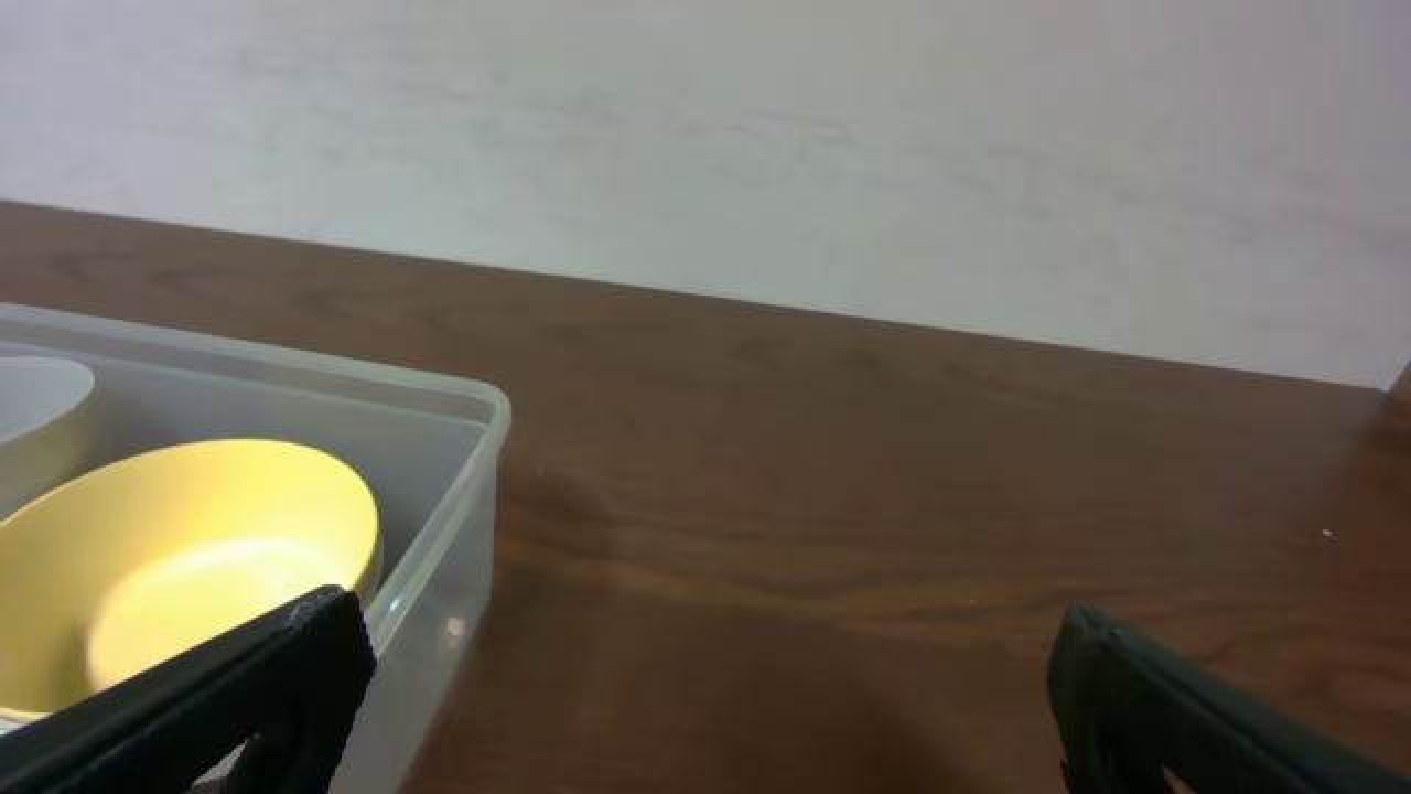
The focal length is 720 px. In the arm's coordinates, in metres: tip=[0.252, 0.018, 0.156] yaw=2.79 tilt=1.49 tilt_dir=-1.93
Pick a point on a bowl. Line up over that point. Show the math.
Bowl: at (51, 451)
Spot straight below the gripper: below the picture
Gap right in the picture ≈ -0.214 m
Gap up in the picture ≈ 0.129 m
Picture right, in the arm's axes = (cos(yaw), sin(yaw)) = (cos(2.79), sin(2.79)) = (-0.939, 0.344)
Picture up, in the arm's axes = (-sin(yaw), cos(yaw)) = (-0.344, -0.939)
Move = gap right × picture right + gap up × picture up = -0.214 × (-0.939, 0.344) + 0.129 × (-0.344, -0.939) = (0.157, -0.195) m
New position = tip + move = (0.252, 0.018) + (0.157, -0.195) = (0.409, -0.177) m
Length of the move = √(0.157² + (-0.195)²) = 0.250 m
Lined up before moving (within 0.02 m)? 0.250 ≥ 0.02, so no
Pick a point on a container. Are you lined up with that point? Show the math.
Container: at (413, 426)
Spot straight below the gripper: below the picture
Gap right in the picture ≈ -0.108 m
Gap up in the picture ≈ 0.168 m
Picture right, in the arm's axes = (cos(yaw), sin(yaw)) = (cos(2.79), sin(2.79)) = (-0.939, 0.344)
Picture up, in the arm's axes = (-sin(yaw), cos(yaw)) = (-0.344, -0.939)
Move = gap right × picture right + gap up × picture up = -0.108 × (-0.939, 0.344) + 0.168 × (-0.344, -0.939) = (0.044, -0.195) m
New position = tip + move = (0.252, 0.018) + (0.044, -0.195) = (0.296, -0.177) m
Length of the move = √(0.044² + (-0.195)²) = 0.200 m
Lined up (within 0.02 m)? 0.200 ≥ 0.02, so no
